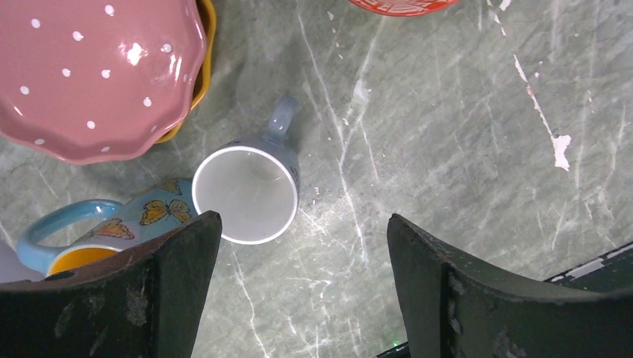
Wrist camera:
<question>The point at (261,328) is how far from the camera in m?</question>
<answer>Estimated at 0.366 m.</answer>
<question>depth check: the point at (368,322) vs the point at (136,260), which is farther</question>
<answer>It would be the point at (368,322).</answer>
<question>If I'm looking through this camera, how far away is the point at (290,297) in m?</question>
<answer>Somewhere near 0.348 m.</answer>
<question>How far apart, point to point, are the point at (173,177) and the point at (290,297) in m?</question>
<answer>0.174 m or so.</answer>
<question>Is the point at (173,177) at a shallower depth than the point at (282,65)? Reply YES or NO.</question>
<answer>NO</answer>
